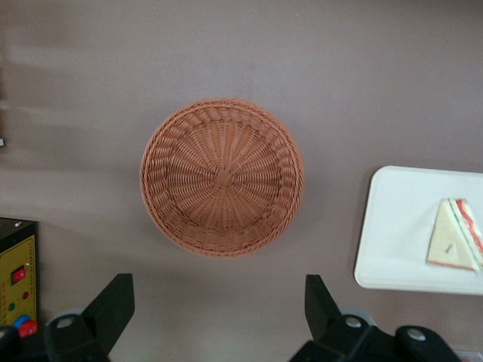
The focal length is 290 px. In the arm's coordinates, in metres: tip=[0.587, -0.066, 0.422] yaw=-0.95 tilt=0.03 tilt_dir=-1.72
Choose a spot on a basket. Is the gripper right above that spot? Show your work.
Basket: pixel (222, 167)
Spot straight below the gripper: (231, 173)
Error right in the picture ~ -0.017 m
Error up in the picture ~ 0.011 m
Picture right, in the arm's axes = (cos(yaw), sin(yaw)) = (cos(-0.95), sin(-0.95)) = (0.582, -0.813)
Picture up, in the arm's axes = (-sin(yaw), cos(yaw)) = (0.813, 0.582)
Move = error right * picture right + error up * picture up = -0.017 * (0.582, -0.813) + 0.011 * (0.813, 0.582) = (-0.001, 0.020) m
Goal = tip + move = (0.587, -0.066) + (-0.001, 0.020) = (0.586, -0.046) m
Length of the move = sqrt((-0.001)**2 + 0.020**2) = 0.02002 m
Lined up (within 0.02 m)? 0.02002 >= 0.02, so no
